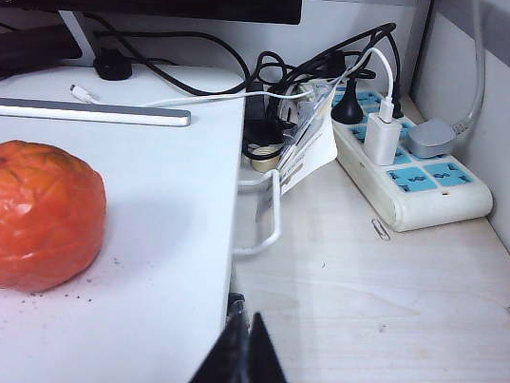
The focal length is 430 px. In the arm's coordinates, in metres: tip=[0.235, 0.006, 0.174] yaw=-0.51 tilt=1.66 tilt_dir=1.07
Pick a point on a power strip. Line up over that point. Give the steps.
Power strip: at (406, 164)
Spot straight below the gripper: below the picture
Gap right in the picture ≈ 0.122 m
Gap up in the picture ≈ 0.298 m
Picture right, in the arm's axes = (cos(yaw), sin(yaw)) = (cos(-0.51), sin(-0.51)) = (0.873, -0.488)
Picture up, in the arm's axes = (-sin(yaw), cos(yaw)) = (0.488, 0.873)
Move = gap right × picture right + gap up × picture up = 0.122 × (0.873, -0.488) + 0.298 × (0.488, 0.873) = (0.252, 0.201) m
New position = tip + move = (0.235, 0.006) + (0.252, 0.201) = (0.487, 0.207) m
Length of the move = √(0.252² + 0.201²) = 0.322 m
Lined up before the move (within 0.02 m)? 0.322 ≥ 0.02, so no
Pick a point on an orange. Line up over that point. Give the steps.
Orange: at (36, 215)
Spot straight below the gripper: below the picture
Gap right in the picture ≈ -0.107 m
Gap up in the picture ≈ 0.095 m
Picture right, in the arm's axes = (cos(yaw), sin(yaw)) = (cos(-0.51), sin(-0.51)) = (0.873, -0.488)
Picture up, in the arm's axes = (-sin(yaw), cos(yaw)) = (0.488, 0.873)
Move = gap right × picture right + gap up × picture up = -0.107 × (0.873, -0.488) + 0.095 × (0.488, 0.873) = (-0.047, 0.135) m
New position = tip + move = (0.235, 0.006) + (-0.047, 0.135) = (0.188, 0.141) m
Length of the move = √((-0.047)² + 0.135²) = 0.143 m
Lined up before the move (within 0.02 m)? 0.143 ≥ 0.02, so no
